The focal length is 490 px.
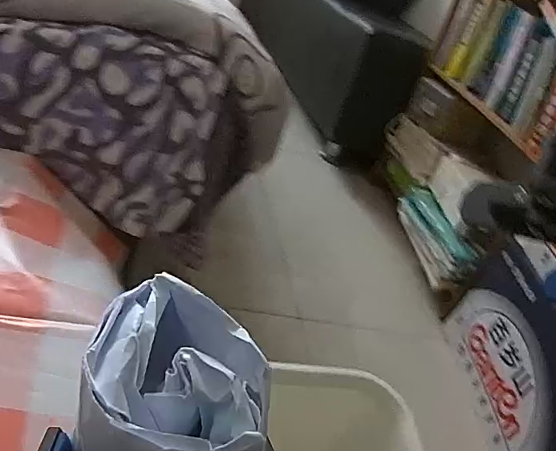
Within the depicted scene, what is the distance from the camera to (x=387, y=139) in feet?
4.020

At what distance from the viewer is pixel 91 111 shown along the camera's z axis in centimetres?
47.2

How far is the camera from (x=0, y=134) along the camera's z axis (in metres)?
0.457

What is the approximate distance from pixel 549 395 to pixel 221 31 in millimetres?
674

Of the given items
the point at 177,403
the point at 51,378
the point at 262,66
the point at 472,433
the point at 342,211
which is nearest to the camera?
the point at 177,403

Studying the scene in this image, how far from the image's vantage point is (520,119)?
0.880 metres

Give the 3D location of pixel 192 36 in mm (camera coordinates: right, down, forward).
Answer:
(-89, -226, 552)

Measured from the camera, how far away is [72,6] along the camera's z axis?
1.629 ft

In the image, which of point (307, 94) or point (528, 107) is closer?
point (528, 107)

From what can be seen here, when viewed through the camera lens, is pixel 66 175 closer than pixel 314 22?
Yes

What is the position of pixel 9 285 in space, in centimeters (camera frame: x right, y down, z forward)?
(-18.2, 3.7, 30.0)

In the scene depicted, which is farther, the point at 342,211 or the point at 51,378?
the point at 342,211

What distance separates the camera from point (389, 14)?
157.8 centimetres

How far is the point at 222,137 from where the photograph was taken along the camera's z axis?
58.0 cm

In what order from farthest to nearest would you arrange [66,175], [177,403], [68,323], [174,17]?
[174,17]
[66,175]
[68,323]
[177,403]

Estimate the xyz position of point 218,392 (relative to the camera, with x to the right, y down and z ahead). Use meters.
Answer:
(-0.011, 0.033, 0.095)

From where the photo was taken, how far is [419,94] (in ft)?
3.737

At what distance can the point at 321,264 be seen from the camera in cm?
93.3

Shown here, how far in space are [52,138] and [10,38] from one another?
4.92 inches

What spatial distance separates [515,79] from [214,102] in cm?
70.6

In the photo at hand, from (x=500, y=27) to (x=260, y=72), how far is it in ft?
2.188

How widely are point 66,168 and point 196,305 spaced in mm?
434

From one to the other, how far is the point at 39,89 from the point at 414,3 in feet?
5.214
